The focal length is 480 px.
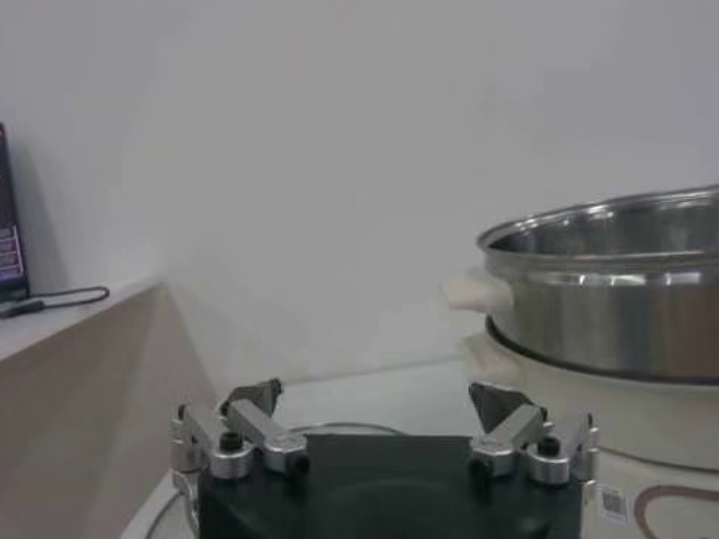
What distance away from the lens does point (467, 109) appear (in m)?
0.656

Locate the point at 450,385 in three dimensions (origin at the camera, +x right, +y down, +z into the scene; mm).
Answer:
(122, 156, 648)

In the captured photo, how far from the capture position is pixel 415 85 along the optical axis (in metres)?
0.658

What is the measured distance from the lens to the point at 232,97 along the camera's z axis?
2.253 feet

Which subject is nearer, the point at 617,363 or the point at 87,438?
the point at 617,363

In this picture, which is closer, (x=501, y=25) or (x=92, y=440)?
(x=501, y=25)

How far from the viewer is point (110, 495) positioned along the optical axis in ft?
2.722

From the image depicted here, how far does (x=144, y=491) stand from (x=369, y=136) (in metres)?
0.702

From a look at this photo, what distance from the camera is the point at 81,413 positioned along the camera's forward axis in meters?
0.806

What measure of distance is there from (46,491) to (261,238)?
2.005ft

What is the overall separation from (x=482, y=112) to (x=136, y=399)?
0.698m

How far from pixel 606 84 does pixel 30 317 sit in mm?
769

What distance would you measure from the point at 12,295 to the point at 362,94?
58.5cm

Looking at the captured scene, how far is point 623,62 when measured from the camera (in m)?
0.623

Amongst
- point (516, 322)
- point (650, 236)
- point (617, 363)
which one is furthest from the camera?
point (650, 236)

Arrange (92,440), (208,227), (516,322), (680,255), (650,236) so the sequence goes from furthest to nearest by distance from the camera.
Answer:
(92,440), (208,227), (650,236), (516,322), (680,255)

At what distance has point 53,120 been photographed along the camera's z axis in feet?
2.362

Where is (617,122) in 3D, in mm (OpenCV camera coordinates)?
(342, -195, 636)

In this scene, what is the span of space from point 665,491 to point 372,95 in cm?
55.8

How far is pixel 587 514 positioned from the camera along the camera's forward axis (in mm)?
326

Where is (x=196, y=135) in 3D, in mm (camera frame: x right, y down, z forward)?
(-237, -195, 702)

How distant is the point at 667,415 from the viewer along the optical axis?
27.3 centimetres

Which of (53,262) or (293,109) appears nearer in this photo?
(293,109)
